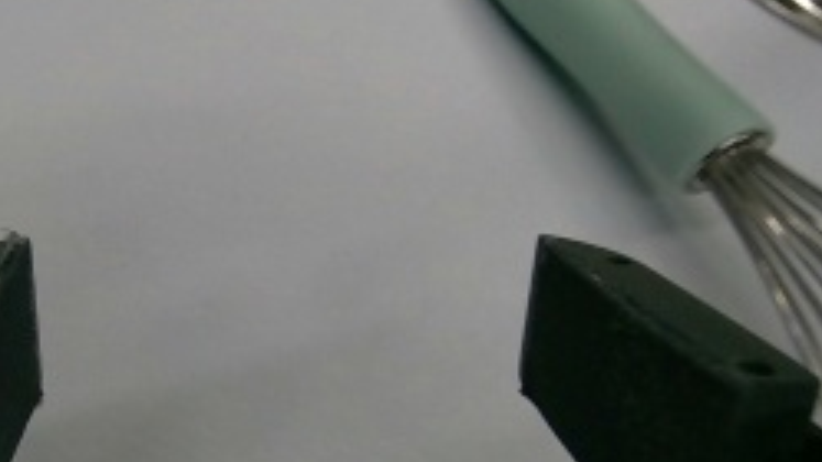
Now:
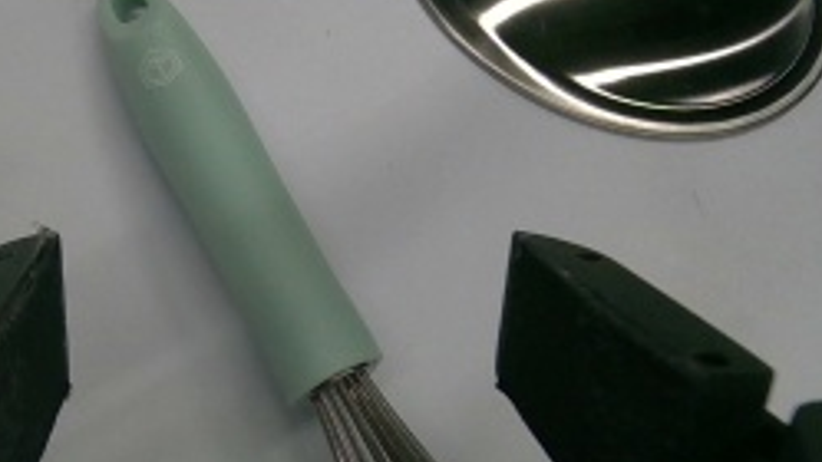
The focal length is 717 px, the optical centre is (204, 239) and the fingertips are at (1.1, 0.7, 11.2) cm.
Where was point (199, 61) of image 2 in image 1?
out of view
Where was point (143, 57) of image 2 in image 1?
out of view
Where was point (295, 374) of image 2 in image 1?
[673, 158]
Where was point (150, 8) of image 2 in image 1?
out of view
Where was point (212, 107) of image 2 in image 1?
out of view
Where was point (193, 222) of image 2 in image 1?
[556, 56]
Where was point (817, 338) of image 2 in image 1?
out of view
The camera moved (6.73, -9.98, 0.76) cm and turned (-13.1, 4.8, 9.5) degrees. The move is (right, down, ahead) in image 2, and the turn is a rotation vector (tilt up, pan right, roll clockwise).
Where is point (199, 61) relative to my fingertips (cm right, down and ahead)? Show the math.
In image 1: out of view, so can't triangulate
Estimated depth ≈ 17.1 cm
Right of the camera = (x − centre x) × depth ÷ focal length = (199 − 204) × 17.1 ÷ 717 = -0.1 cm
Down from the camera = (y − centre y) × depth ÷ focal length = (61 − 239) × 17.1 ÷ 717 = -4.2 cm
Offset = (right, down, depth) − fingertips = (-0.1, -4.2, 17.1) − (1.1, 0.7, 11.2) = (-1.2, -4.9, 5.9) cm
Would closing now pinch that exact spot? no
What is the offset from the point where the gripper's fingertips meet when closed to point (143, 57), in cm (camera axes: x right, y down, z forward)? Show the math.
In image 1: out of view, so can't triangulate
Estimated depth ≈ 17.3 cm
Right of the camera = (x − centre x) × depth ÷ focal length = (143 − 204) × 17.3 ÷ 717 = -1.5 cm
Down from the camera = (y − centre y) × depth ÷ focal length = (57 − 239) × 17.3 ÷ 717 = -4.4 cm
Offset = (right, down, depth) − fingertips = (-1.5, -4.4, 17.3) − (1.1, 0.7, 11.2) = (-2.6, -5.1, 6.1) cm
Would closing now pinch that exact spot? no
